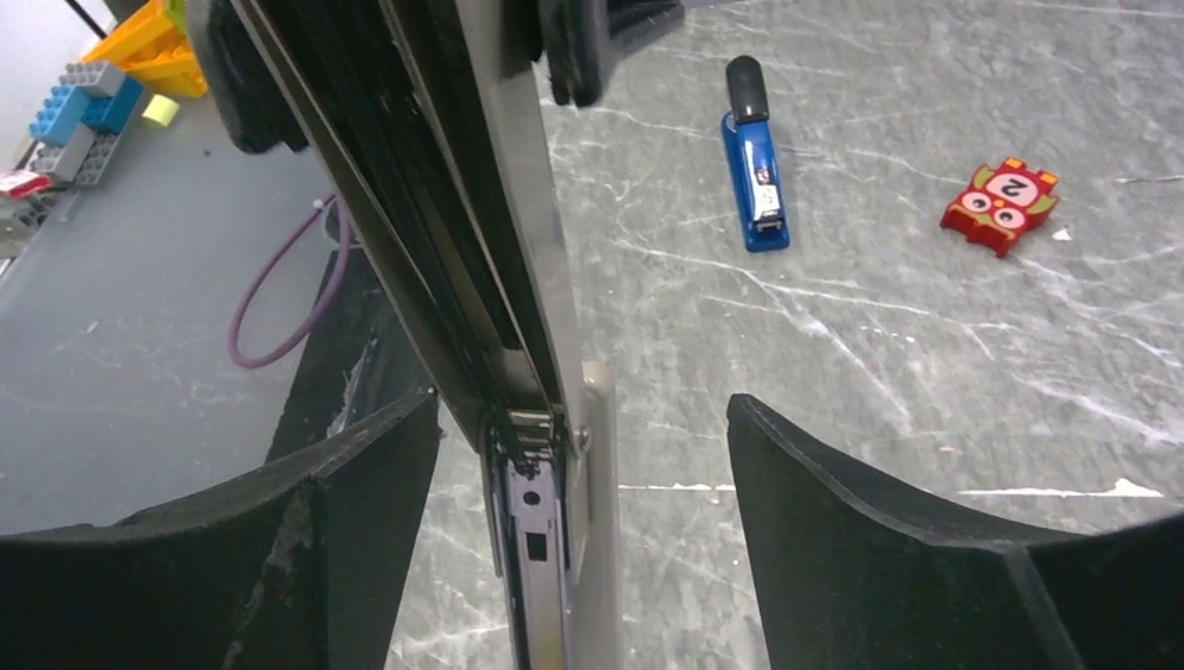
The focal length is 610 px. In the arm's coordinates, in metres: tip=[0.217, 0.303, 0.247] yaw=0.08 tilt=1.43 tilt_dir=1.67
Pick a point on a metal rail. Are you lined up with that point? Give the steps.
Metal rail: at (489, 250)
Spot straight below the gripper: (579, 408)
Offset right in the image ≈ 0.001 m
Offset up in the image ≈ -0.007 m, ignoring height (the point only appears above the landing spot because of the viewpoint)
Image right, in the arm's axes = (cos(yaw), sin(yaw)) = (cos(0.08), sin(0.08)) = (0.997, 0.080)
Image up, in the arm's axes = (-sin(yaw), cos(yaw)) = (-0.080, 0.997)
Move = offset right * image right + offset up * image up = 0.001 * (0.997, 0.080) + (-0.007) * (-0.080, 0.997) = (0.002, -0.007) m
New position = tip + move = (0.217, 0.303) + (0.002, -0.007) = (0.219, 0.296) m
Length of the move = sqrt(0.002^2 + (-0.007)^2) = 0.007 m
Lined up (within 0.02 m)? 0.007 < 0.02, so yes
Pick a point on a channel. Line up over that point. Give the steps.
Channel: at (538, 559)
Spot straight below the gripper: (579, 408)
Offset right in the image ≈ -0.007 m
Offset up in the image ≈ -0.037 m
Image right, in the arm's axes = (cos(yaw), sin(yaw)) = (cos(0.08), sin(0.08)) = (0.997, 0.080)
Image up, in the arm's axes = (-sin(yaw), cos(yaw)) = (-0.080, 0.997)
Move = offset right * image right + offset up * image up = -0.007 * (0.997, 0.080) + (-0.037) * (-0.080, 0.997) = (-0.004, -0.037) m
New position = tip + move = (0.217, 0.303) + (-0.004, -0.037) = (0.213, 0.266) m
Length of the move = sqrt((-0.004)^2 + (-0.037)^2) = 0.037 m
Lined up to begin with (within 0.02 m)? 0.037 >= 0.02, so no
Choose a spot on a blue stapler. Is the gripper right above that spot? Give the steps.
Blue stapler: at (754, 176)
Spot straight below the gripper: (579, 408)
Offset right in the image ≈ 0.083 m
Offset up in the image ≈ 0.274 m
Image right, in the arm's axes = (cos(yaw), sin(yaw)) = (cos(0.08), sin(0.08)) = (0.997, 0.080)
Image up, in the arm's axes = (-sin(yaw), cos(yaw)) = (-0.080, 0.997)
Move = offset right * image right + offset up * image up = 0.083 * (0.997, 0.080) + 0.274 * (-0.080, 0.997) = (0.061, 0.280) m
New position = tip + move = (0.217, 0.303) + (0.061, 0.280) = (0.278, 0.583) m
Length of the move = sqrt(0.061^2 + 0.280^2) = 0.287 m
Lined up (within 0.02 m)? 0.287 >= 0.02, so no
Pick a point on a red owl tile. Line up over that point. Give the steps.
Red owl tile: at (999, 205)
Spot straight below the gripper: (579, 408)
Offset right in the image ≈ 0.243 m
Offset up in the image ≈ 0.231 m
Image right, in the arm's axes = (cos(yaw), sin(yaw)) = (cos(0.08), sin(0.08)) = (0.997, 0.080)
Image up, in the arm's axes = (-sin(yaw), cos(yaw)) = (-0.080, 0.997)
Move = offset right * image right + offset up * image up = 0.243 * (0.997, 0.080) + 0.231 * (-0.080, 0.997) = (0.224, 0.250) m
New position = tip + move = (0.217, 0.303) + (0.224, 0.250) = (0.441, 0.553) m
Length of the move = sqrt(0.224^2 + 0.250^2) = 0.336 m
Lined up to begin with (within 0.02 m)? 0.336 >= 0.02, so no
